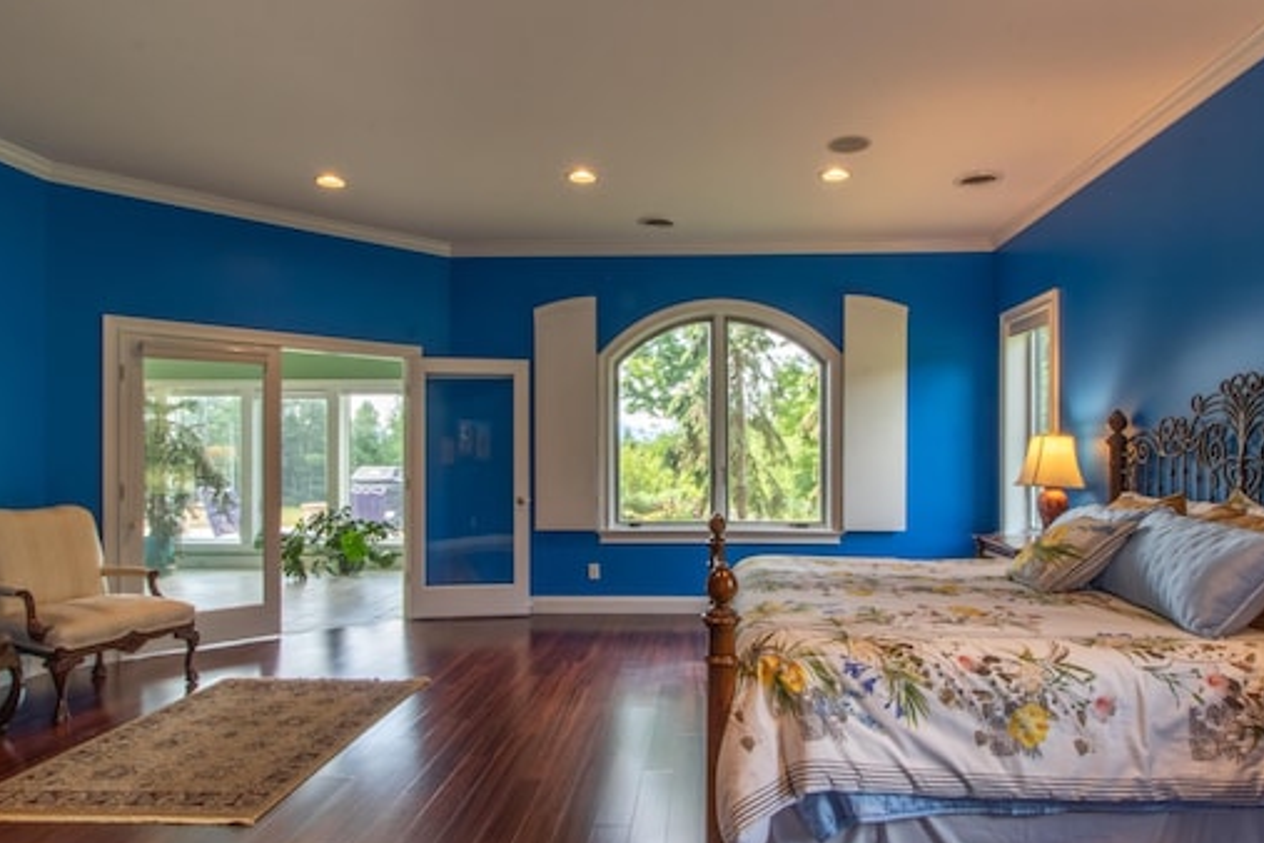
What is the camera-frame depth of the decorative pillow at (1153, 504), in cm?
345.9
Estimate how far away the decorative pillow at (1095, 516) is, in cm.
337.5
